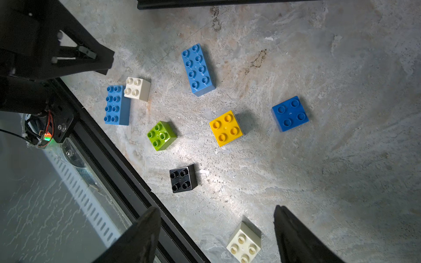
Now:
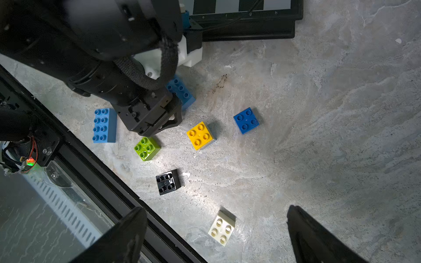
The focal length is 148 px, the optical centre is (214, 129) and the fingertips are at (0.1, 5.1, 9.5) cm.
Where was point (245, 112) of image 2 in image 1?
[291, 103]
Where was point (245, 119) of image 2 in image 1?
[289, 112]
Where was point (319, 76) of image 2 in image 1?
[411, 56]
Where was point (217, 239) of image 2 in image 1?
[238, 257]
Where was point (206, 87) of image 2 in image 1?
[238, 66]
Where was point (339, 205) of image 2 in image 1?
[416, 247]
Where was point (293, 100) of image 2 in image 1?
[361, 90]
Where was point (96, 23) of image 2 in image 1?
out of view
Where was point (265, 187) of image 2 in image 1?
[305, 203]
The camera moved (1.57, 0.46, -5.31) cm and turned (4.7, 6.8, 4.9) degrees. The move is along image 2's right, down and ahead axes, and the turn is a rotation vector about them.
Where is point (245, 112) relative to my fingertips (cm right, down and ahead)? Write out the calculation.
Same point in image 1: (291, 103)
Lens distortion: small
With the camera's turn undone = (291, 103) rotated by (-4.7, -6.8, -4.9) degrees = (267, 111)
Parallax in x = 267 - 245 = 22 px
Pixels from centre = 267 - 214 = 53 px
Depth = (focal length * move right - pixels from centre * move ahead) / parallax = (148 * 1.57 - 53 * (-5.31)) / 22 = (232.36 - (-281.43)) / 22 = 513.79 / 22 = 23.4 cm
Right of the camera ~ 4.9 cm
Down from the camera ~ -2.5 cm
From the fingertips = (right, down, depth) - fingertips = (4.9, -2.5, 23.4) - (0.1, 5.1, 9.5) = (4.8, -7.6, 13.9) cm
Between the fingers? no
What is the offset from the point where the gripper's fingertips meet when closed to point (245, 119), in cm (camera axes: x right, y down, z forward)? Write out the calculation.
Same point in image 1: (289, 112)
Lens distortion: small
With the camera's turn undone = (289, 112) rotated by (-4.7, -6.8, -4.9) degrees = (267, 120)
Parallax in x = 267 - 245 = 22 px
Pixels from centre = 267 - 214 = 53 px
Depth = (focal length * move right - pixels from centre * move ahead) / parallax = (148 * 1.57 - 53 * (-5.31)) / 22 = (232.36 - (-281.43)) / 22 = 513.79 / 22 = 23.4 cm
Right of the camera = (x - centre x) * depth / focal length = (245 - 214) * 23.4 / 148 = 4.9 cm
Down from the camera = (y - centre y) * depth / focal length = (119 - 129) * 23.4 / 148 = -1.6 cm
From the fingertips = (right, down, depth) - fingertips = (4.9, -1.6, 23.4) - (0.1, 5.1, 9.5) = (4.8, -6.7, 13.9) cm
Between the fingers? no
